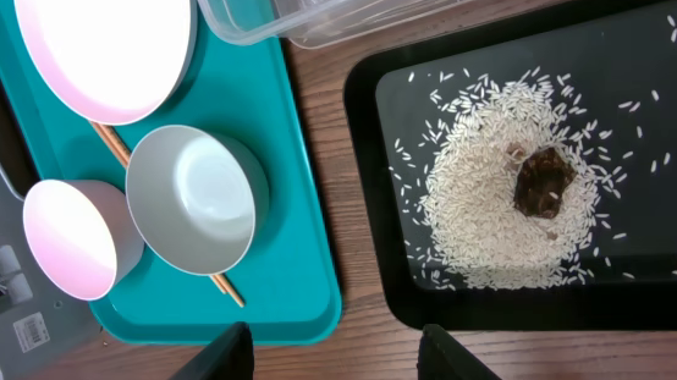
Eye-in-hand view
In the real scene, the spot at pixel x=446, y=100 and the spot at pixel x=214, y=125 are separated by 0.19m, point to point.
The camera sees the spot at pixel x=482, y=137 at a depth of 0.26m.
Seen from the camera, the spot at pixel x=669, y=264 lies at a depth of 0.25m.
